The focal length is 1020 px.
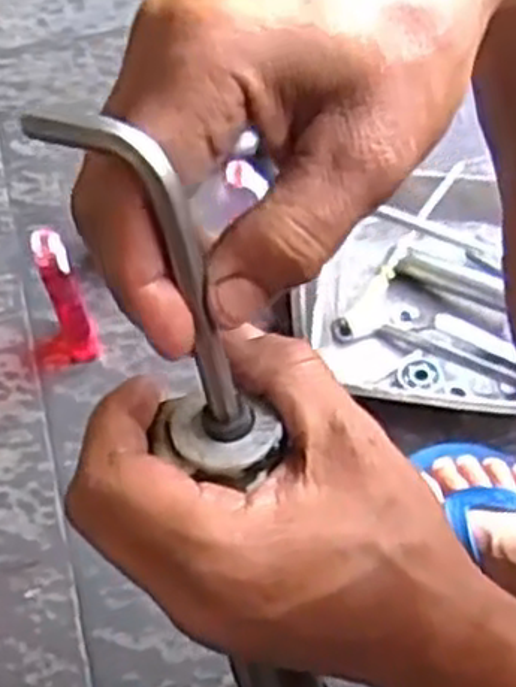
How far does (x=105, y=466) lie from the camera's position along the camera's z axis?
0.964 ft

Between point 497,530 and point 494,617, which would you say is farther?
point 497,530

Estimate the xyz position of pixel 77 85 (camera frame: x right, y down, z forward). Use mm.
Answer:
(-176, -252, 1044)

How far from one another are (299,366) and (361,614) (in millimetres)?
77

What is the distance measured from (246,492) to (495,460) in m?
0.48

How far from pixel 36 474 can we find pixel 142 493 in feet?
1.72

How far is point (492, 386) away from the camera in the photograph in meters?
0.80

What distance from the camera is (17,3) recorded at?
1.14 m

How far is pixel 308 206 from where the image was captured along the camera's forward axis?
26.3 cm

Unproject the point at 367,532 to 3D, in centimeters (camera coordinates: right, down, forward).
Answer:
(3.2, 5.6, 29.5)

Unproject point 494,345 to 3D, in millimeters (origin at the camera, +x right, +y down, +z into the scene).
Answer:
(197, 2, 837)

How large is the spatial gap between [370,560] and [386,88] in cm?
13.2

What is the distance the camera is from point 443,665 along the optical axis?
11.82 inches

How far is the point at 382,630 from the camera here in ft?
0.98

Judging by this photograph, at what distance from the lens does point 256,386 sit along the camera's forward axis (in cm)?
31.1

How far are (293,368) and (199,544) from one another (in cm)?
6.2

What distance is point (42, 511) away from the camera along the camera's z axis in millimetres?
774

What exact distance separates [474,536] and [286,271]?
0.46 meters

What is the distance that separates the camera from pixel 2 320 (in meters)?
0.88
